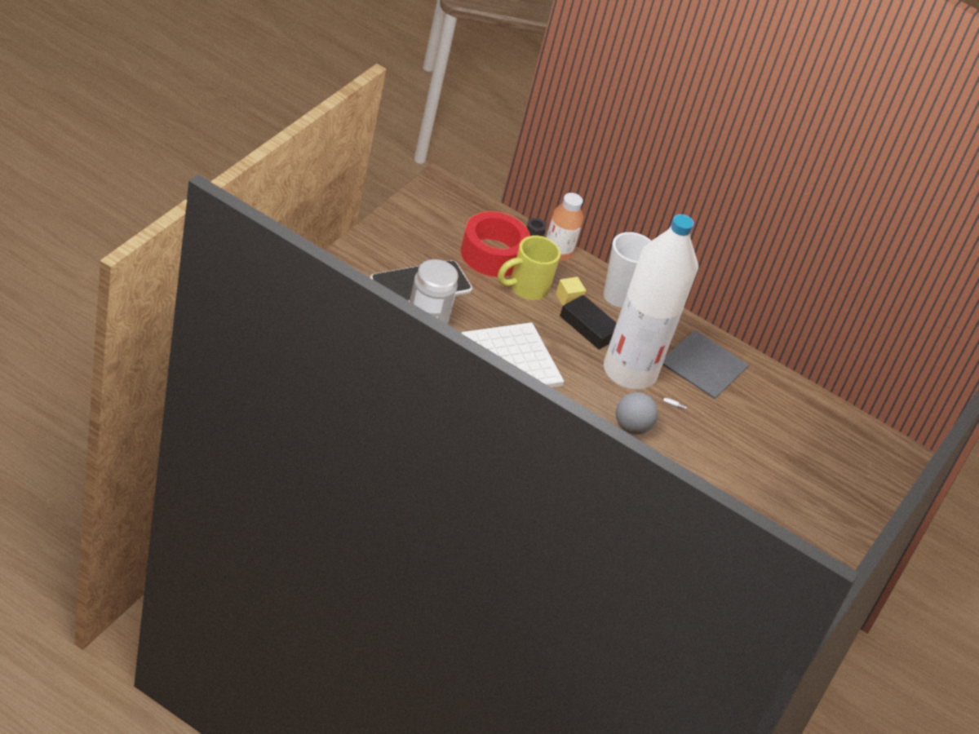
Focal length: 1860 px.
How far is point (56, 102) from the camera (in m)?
4.399
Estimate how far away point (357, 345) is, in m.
2.482
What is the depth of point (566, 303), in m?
2.971
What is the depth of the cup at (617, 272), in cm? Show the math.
Physical size ≈ 11.8 cm
Opposite edges: (606, 300), (635, 233)
Size in the image = sqrt((635 - 606)^2 + (300 - 233)^2) = 73 px
Depth = focal length * physical size / size in the image = 1860 * 11.8 / 73 = 300.7 cm
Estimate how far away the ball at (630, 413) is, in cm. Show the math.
Physical size ≈ 6.2 cm
Opposite edges: (616, 413), (657, 413)
Size in the image = 657 - 616 = 41 px
Depth = focal length * physical size / size in the image = 1860 * 6.2 / 41 = 281.3 cm
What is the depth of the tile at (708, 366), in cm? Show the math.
Physical size ≈ 10.7 cm
Opposite edges: (677, 346), (732, 382)
Size in the image = sqrt((732 - 677)^2 + (382 - 346)^2) = 66 px
Depth = focal length * physical size / size in the image = 1860 * 10.7 / 66 = 301.5 cm
